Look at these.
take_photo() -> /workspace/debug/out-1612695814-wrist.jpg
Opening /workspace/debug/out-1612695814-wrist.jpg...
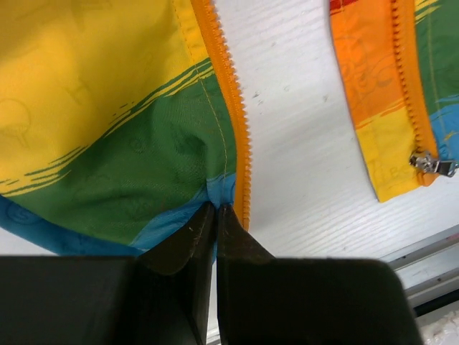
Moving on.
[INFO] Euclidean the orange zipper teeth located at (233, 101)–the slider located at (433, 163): 11.6 cm
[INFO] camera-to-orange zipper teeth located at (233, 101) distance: 13.2 cm
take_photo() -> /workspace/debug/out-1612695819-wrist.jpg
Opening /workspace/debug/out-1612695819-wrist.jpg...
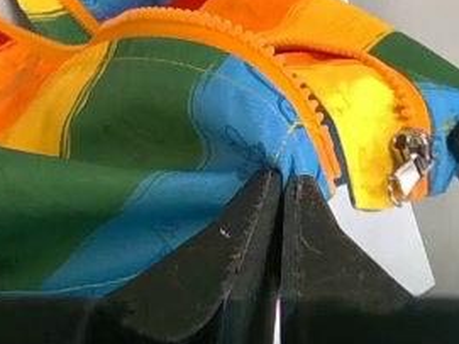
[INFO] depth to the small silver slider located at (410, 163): 18.1 cm
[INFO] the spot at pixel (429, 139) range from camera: 18.8 cm
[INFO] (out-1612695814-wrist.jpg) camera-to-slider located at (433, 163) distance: 15.2 cm
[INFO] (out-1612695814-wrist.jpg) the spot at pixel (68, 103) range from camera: 12.0 cm
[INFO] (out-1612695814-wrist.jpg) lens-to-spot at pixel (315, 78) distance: 13.6 cm
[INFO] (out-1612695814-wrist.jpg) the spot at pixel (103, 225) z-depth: 14.2 cm
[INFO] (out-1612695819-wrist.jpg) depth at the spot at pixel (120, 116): 17.9 cm
